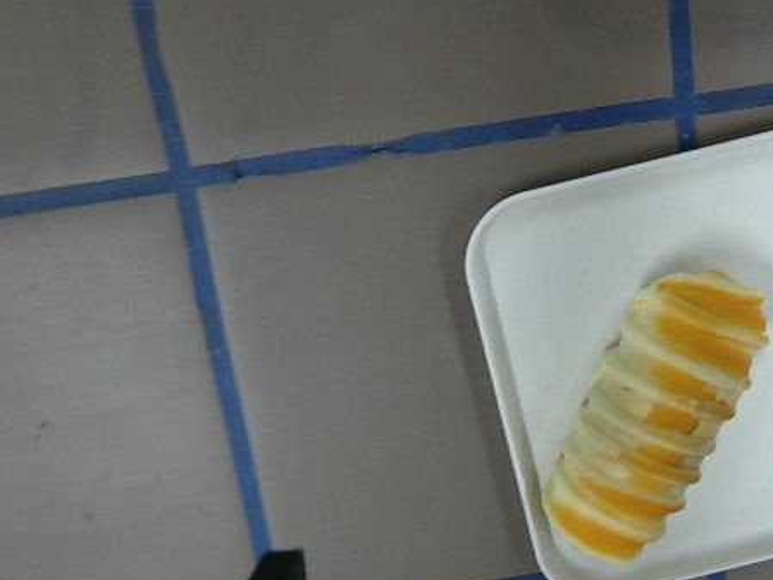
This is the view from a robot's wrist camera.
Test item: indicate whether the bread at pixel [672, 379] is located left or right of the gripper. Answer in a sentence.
To reach the bread at pixel [672, 379], the hand has to go right.
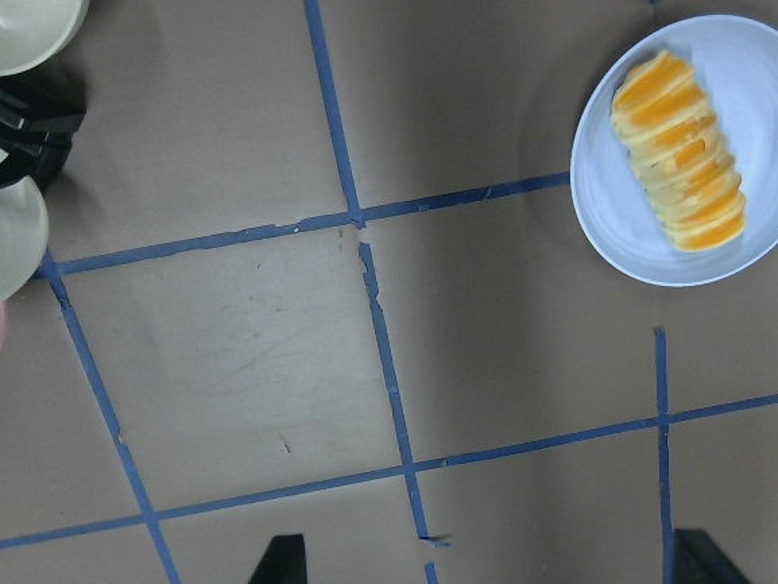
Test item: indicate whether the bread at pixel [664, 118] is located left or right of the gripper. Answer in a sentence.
To reach the bread at pixel [664, 118], the hand has to go right.
